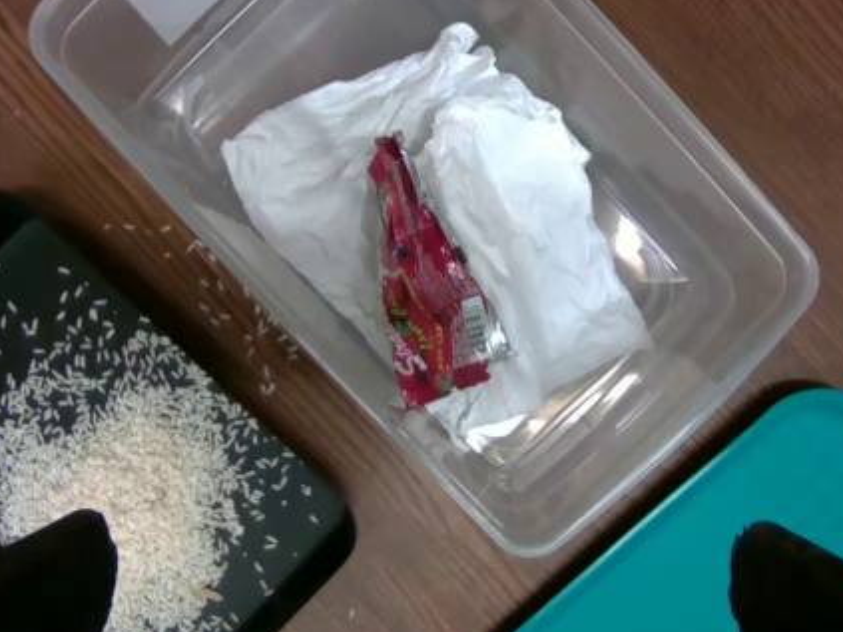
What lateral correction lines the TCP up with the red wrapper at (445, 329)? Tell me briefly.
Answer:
Close to 0.3 in to the right.
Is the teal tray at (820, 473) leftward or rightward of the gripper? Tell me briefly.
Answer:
It's right for the teal tray.
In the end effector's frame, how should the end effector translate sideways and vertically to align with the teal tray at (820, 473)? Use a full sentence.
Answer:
The gripper should go 9.2 in to the right and 7.0 in down.
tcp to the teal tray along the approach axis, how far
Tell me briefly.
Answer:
The teal tray: 9.2 in.
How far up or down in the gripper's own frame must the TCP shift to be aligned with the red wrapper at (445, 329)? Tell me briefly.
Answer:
The gripper should go 2.9 in down.
